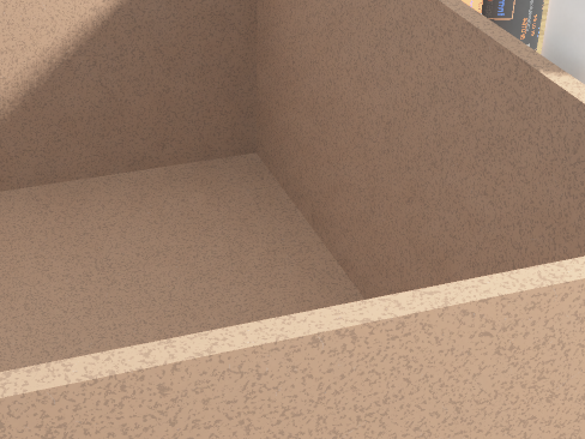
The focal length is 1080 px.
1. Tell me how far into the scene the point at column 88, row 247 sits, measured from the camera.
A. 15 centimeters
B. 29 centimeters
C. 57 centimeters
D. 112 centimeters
C. 57 centimeters
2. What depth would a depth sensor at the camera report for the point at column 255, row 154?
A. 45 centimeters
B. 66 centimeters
B. 66 centimeters
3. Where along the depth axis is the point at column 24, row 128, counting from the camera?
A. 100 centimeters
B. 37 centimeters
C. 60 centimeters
C. 60 centimeters
